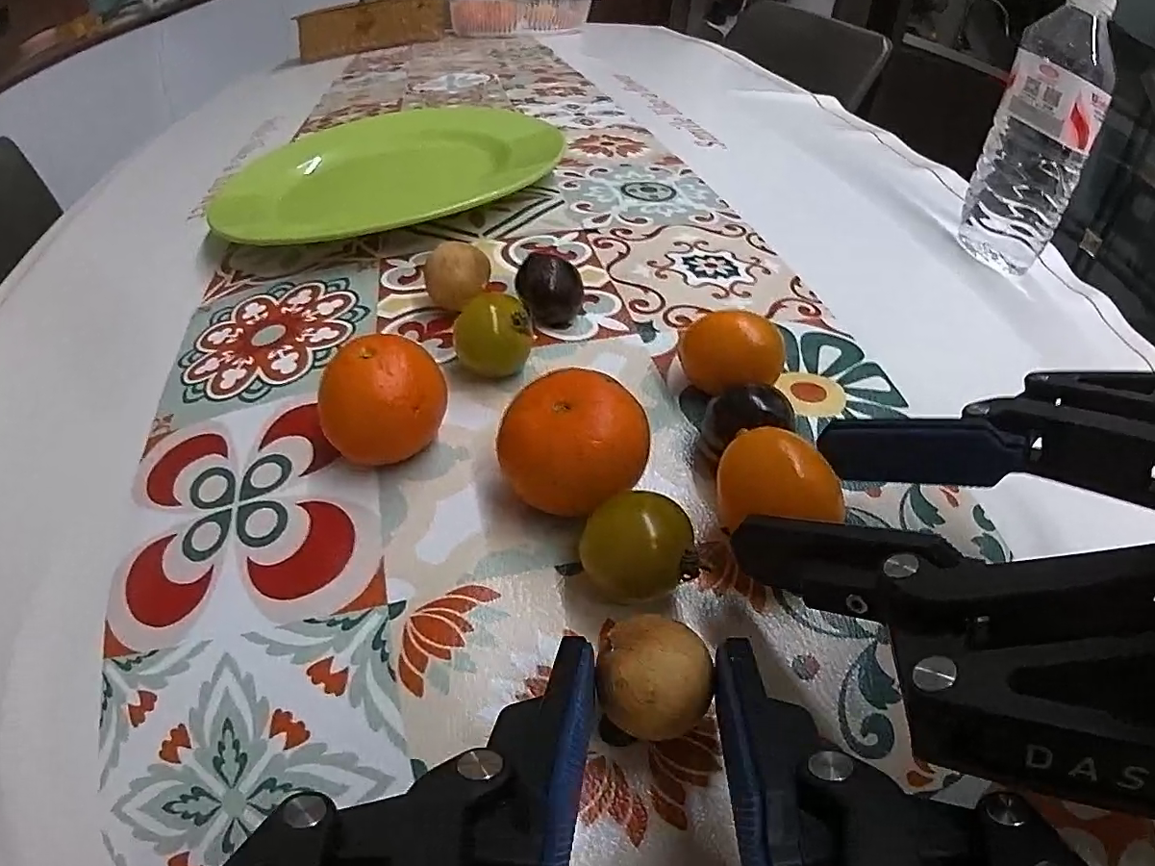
Operator: Tell me if the green fruit would slide into a 2 inches opening without touching the sides.
[A] Yes
[B] No
Robot: A
Operator: How far is the patterned runner @ (275, 581) from the green fruit @ (637, 545)?
[A] 4 inches
[B] 8 inches
Robot: A
Operator: In this picture, how far from the camera is the green fruit?
[A] 5 inches
[B] 4 inches
[C] 3 inches
Robot: A
Operator: How far into the scene is the green plate, counting from the camera?
[A] 8 inches
[B] 12 inches
Robot: B
